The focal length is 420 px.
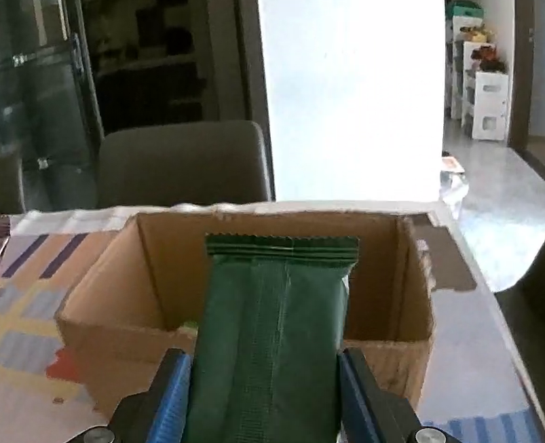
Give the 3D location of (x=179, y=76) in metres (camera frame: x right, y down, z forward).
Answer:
(-0.384, -0.611, 1.649)

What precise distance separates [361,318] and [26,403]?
1.135 ft

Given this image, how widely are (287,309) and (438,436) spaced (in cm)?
5.9

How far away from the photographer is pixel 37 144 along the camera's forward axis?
171.1 cm

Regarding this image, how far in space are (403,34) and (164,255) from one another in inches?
46.07

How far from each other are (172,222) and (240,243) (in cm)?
23.0

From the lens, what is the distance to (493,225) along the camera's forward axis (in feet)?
6.59

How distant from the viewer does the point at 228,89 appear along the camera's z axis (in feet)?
5.09

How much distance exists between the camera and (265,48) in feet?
4.20

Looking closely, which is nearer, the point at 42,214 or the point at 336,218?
the point at 336,218

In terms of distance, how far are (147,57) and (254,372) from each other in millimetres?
1760

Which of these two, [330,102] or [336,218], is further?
[330,102]

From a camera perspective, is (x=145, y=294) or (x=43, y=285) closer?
(x=145, y=294)

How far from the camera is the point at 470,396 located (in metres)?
0.32

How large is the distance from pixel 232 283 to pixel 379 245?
225 mm

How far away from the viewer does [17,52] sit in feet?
4.90

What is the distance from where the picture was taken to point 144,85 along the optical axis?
1680 mm

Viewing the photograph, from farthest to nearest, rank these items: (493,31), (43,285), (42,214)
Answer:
(493,31)
(42,214)
(43,285)

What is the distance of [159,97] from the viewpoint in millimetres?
1708

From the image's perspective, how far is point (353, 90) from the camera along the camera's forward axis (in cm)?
131.5

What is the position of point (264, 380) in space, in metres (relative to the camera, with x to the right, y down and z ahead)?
(-0.002, 0.043, 0.107)

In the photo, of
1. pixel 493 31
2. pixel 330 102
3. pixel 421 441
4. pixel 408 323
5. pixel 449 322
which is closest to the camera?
pixel 421 441

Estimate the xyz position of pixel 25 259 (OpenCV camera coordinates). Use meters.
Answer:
(-0.409, 0.058, 0.605)
